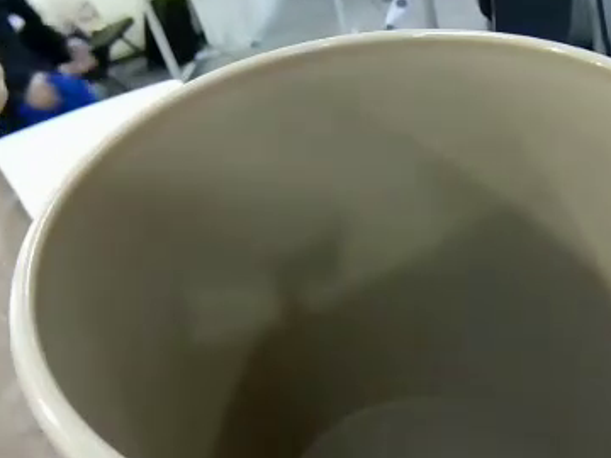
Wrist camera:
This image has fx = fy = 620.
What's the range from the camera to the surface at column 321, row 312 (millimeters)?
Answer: 136 mm
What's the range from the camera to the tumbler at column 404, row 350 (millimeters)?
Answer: 141 mm
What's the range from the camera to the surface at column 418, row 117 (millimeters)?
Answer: 119 mm
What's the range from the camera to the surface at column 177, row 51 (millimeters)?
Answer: 3573 mm
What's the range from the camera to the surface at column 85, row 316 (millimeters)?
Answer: 89 mm
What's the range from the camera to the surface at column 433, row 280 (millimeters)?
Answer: 133 mm
